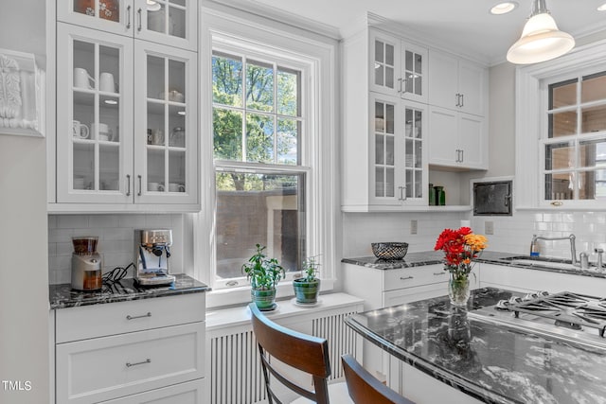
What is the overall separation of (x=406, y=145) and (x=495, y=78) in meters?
1.39

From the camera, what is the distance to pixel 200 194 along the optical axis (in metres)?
2.24

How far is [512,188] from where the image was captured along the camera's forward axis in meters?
3.68

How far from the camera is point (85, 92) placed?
1935 millimetres

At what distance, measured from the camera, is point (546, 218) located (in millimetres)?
3453

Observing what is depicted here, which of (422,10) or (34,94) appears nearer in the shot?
(34,94)

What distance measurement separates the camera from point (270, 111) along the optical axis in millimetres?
2930

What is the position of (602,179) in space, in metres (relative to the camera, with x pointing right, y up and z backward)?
(2.48, 0.19, -3.16)

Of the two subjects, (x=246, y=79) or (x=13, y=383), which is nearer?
(x=13, y=383)

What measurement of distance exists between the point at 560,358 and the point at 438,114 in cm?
268

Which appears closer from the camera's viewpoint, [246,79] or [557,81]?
[246,79]

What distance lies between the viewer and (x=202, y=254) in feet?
8.23

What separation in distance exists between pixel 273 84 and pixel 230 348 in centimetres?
192

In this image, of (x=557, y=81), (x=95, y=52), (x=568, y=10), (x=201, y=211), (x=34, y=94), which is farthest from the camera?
(x=557, y=81)

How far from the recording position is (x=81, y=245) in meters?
2.00

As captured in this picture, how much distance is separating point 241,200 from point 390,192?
48.5 inches

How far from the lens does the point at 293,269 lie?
3.04 meters

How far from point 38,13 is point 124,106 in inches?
32.3

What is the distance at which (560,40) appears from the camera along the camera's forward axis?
6.03 feet

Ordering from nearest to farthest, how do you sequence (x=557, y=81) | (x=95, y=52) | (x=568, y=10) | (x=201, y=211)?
1. (x=95, y=52)
2. (x=201, y=211)
3. (x=568, y=10)
4. (x=557, y=81)

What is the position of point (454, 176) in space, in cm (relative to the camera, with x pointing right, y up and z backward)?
(163, 27, -411)

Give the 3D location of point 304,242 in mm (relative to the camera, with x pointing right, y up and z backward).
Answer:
(12, -331, -3105)

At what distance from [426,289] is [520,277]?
0.75 meters
